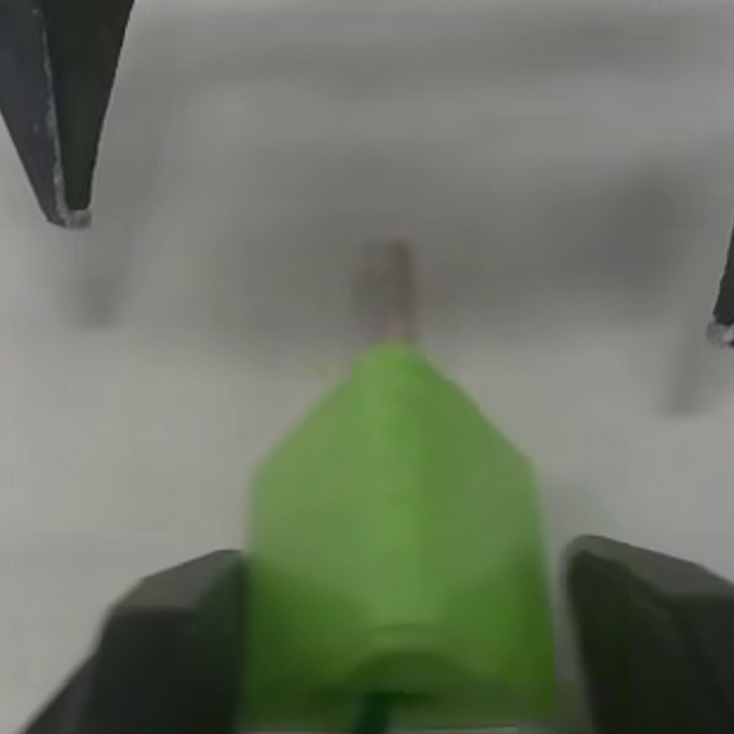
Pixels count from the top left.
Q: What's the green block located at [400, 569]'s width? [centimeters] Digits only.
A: 3
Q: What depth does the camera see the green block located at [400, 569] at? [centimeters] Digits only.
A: 8
